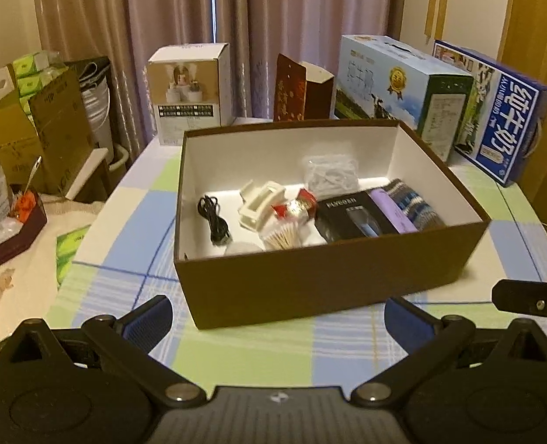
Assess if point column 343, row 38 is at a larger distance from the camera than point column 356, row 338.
Yep.
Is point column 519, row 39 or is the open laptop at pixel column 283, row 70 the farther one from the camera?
Open laptop not found.
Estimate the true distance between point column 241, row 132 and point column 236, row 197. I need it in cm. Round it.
11 centimetres.
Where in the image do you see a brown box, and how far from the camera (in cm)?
column 330, row 278, 32 centimetres
